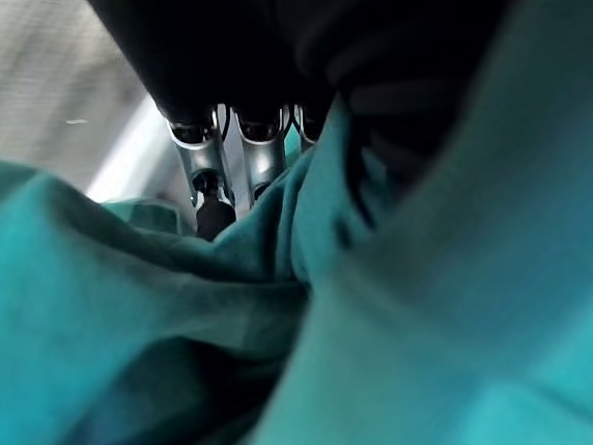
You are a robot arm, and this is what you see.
Prompt: Please tell me the depth of point (x=482, y=149) as seen from the camera.
Response: I'd estimate 5.3 cm.

Prompt: Tell me the distance from the viewpoint to point (x=423, y=157).
Response: I'd estimate 6.8 cm.

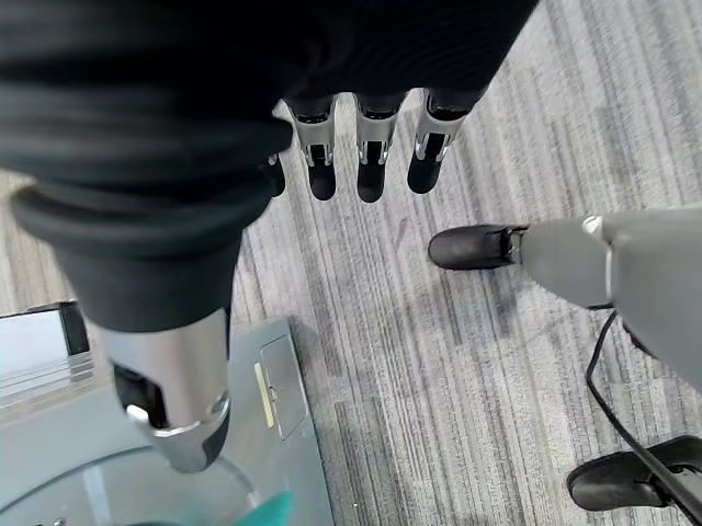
Prompt: Please tell me the depth of point (x=500, y=436) as seen from the camera.
Response: I'd estimate 53.9 cm.

Prompt: Tell me the distance from the viewpoint to point (x=341, y=263).
Response: I'd estimate 57.9 cm.

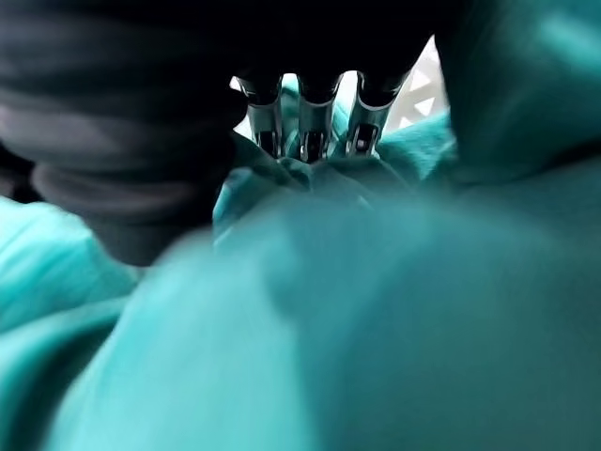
Prompt: Please tell me the depth of point (x=403, y=227) as seen from the camera.
Response: I'd estimate 6.3 cm.

Prompt: Tell me the distance from the viewpoint to point (x=84, y=70).
Response: I'd estimate 3.6 cm.

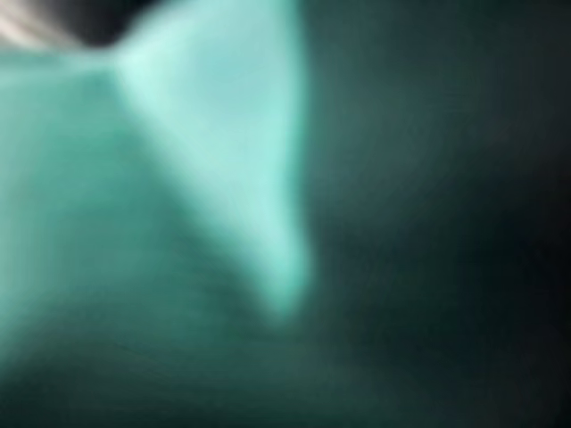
Prompt: Please tell me the depth of point (x=450, y=185) as seen from the camera.
Response: I'd estimate 6.2 cm.

Prompt: Tell me the distance from the viewpoint to point (x=286, y=80).
Response: I'd estimate 8.8 cm.

